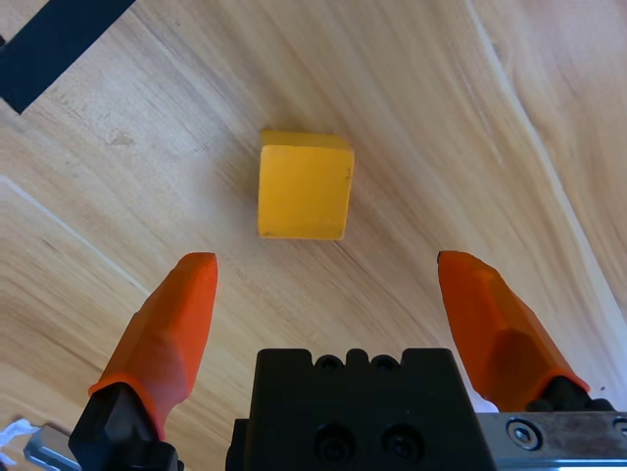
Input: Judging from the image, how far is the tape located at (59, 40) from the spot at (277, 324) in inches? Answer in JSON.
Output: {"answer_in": 6.9}
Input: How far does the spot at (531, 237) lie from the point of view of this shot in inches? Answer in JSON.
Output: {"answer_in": 9.3}
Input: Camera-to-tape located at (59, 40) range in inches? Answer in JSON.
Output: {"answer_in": 6.2}
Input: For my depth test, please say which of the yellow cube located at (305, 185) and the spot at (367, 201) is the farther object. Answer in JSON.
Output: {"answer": "spot at (367, 201)"}
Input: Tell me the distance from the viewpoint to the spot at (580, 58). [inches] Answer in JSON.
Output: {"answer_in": 7.6}
